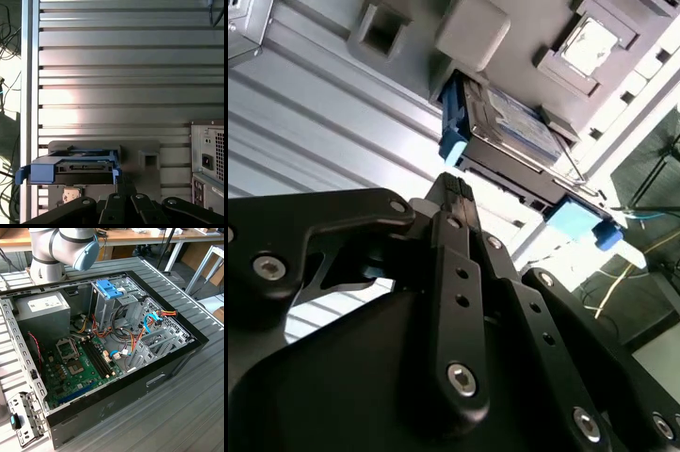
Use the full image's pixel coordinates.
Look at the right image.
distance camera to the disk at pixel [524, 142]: 0.230 m
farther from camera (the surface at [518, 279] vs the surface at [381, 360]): the surface at [518, 279]
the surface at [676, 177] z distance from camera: 1.293 m
